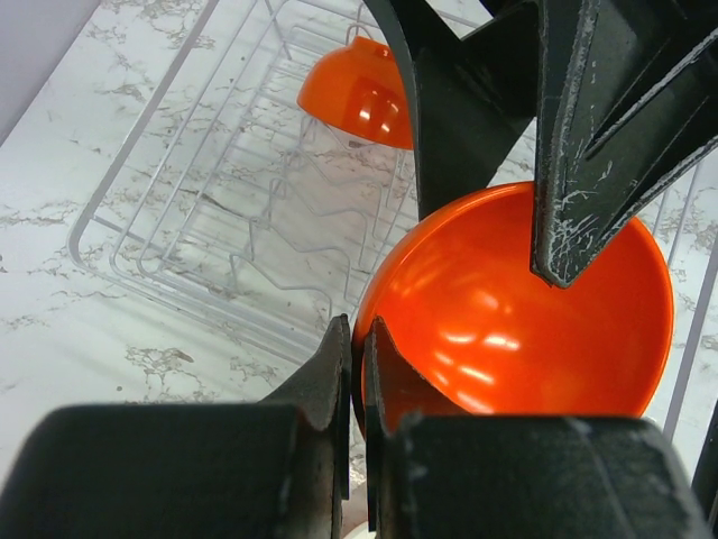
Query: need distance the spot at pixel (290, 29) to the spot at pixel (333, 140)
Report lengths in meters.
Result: 0.135 m
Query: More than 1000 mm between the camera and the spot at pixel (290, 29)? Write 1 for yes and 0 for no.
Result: 0
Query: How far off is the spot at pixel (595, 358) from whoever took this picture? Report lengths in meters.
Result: 0.169 m
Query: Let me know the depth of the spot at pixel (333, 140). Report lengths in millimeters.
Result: 425 mm
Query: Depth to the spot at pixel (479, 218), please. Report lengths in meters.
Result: 0.150 m
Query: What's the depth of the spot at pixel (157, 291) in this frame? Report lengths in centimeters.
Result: 39.8 cm
